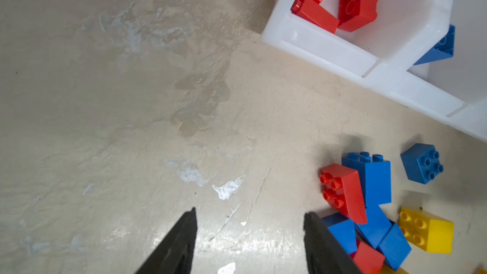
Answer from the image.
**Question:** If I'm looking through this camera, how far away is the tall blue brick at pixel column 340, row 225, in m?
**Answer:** 0.201 meters.

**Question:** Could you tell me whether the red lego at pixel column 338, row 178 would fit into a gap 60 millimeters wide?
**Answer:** Yes.

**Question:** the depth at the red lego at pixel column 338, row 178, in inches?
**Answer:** 7.4 inches.

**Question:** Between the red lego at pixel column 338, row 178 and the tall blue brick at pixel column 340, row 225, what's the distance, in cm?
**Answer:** 5.1 centimeters.

